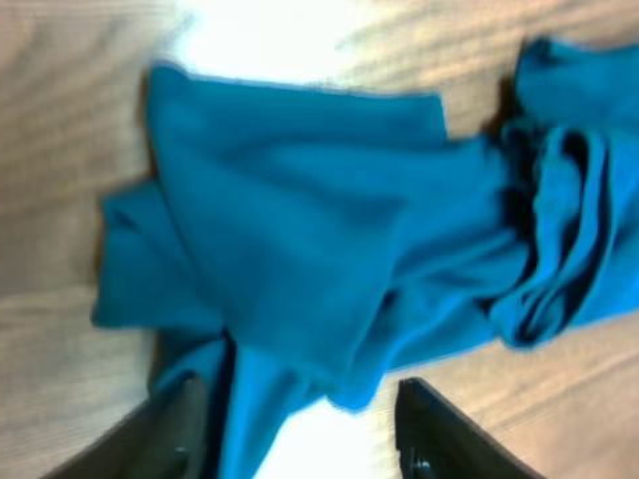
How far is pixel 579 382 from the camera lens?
380mm

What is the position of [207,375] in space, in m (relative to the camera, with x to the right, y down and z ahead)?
(-0.056, 0.068, 0.214)

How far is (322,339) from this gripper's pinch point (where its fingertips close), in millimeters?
111

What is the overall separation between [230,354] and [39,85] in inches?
6.02

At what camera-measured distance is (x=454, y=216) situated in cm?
25.6

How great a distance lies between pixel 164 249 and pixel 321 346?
0.090 metres

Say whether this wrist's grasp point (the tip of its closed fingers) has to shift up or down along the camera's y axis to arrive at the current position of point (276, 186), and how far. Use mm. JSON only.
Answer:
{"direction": "up", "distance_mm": 59}

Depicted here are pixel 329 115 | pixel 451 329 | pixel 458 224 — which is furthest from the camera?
pixel 451 329

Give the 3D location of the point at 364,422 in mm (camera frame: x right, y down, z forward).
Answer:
(32, 131, 310)

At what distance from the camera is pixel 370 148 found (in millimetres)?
224

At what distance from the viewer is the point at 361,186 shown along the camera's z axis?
0.226 m

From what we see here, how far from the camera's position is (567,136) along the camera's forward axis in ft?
0.763

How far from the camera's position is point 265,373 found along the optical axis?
0.224 meters

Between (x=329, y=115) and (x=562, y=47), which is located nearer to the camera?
(x=329, y=115)

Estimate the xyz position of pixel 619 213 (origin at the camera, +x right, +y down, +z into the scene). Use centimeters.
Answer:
(17.1, -1.5, 25.0)

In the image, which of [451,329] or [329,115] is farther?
[451,329]

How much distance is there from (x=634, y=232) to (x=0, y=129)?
0.336m

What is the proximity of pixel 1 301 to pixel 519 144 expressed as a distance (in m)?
0.288

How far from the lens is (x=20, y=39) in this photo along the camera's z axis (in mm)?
180

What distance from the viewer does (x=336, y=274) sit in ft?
0.691

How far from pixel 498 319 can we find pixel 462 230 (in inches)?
2.80

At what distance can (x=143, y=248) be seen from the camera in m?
0.211

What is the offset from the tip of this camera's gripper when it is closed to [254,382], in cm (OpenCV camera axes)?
(-2.9, 4.0, 12.7)

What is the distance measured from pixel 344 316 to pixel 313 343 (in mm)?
20

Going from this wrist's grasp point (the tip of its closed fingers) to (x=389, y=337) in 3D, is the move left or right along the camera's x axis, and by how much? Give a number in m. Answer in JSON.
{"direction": "right", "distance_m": 0.046}

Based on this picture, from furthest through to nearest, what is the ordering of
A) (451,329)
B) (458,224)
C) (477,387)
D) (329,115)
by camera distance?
1. (477,387)
2. (451,329)
3. (458,224)
4. (329,115)

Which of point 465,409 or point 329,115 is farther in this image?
point 465,409
